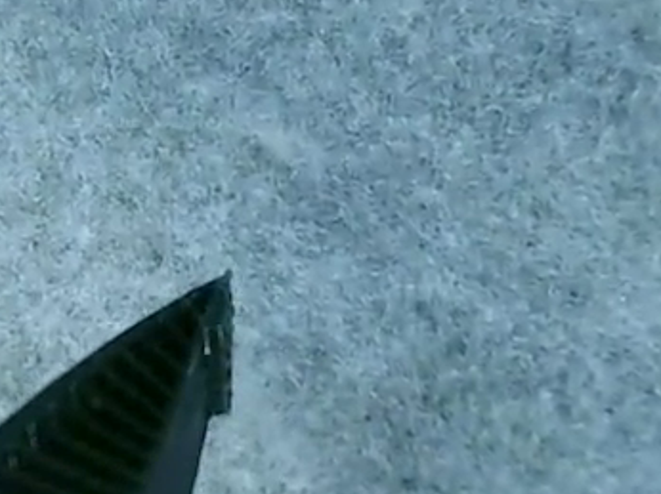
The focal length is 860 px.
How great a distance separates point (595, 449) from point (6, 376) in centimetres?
12.0

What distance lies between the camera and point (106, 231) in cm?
17.5

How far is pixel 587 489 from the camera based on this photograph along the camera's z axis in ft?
0.562

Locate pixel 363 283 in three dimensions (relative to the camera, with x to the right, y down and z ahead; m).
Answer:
(0.006, 0.007, 0.170)

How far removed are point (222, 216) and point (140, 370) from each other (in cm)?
6.5

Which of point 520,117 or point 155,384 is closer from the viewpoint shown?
point 155,384

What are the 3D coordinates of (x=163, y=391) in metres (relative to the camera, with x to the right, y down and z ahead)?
(-0.021, 0.018, 0.109)

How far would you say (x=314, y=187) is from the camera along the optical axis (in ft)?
0.558

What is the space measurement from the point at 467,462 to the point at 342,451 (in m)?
0.024

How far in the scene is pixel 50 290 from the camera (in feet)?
0.583

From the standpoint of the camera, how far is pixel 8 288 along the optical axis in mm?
179

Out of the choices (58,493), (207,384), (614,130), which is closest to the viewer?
(58,493)

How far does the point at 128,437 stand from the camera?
101 millimetres

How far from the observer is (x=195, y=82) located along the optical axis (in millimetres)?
171

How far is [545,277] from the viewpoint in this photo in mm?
169

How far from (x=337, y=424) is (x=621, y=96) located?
83 millimetres

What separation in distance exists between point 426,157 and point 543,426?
0.056 meters

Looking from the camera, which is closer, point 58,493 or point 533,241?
point 58,493

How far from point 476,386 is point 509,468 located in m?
0.017

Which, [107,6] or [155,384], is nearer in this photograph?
[155,384]

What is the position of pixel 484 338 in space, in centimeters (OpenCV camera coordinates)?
(3.0, 1.8, 17.1)

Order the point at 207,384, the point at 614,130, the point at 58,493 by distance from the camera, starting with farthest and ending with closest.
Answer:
1. the point at 614,130
2. the point at 207,384
3. the point at 58,493

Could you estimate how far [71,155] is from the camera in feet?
0.574
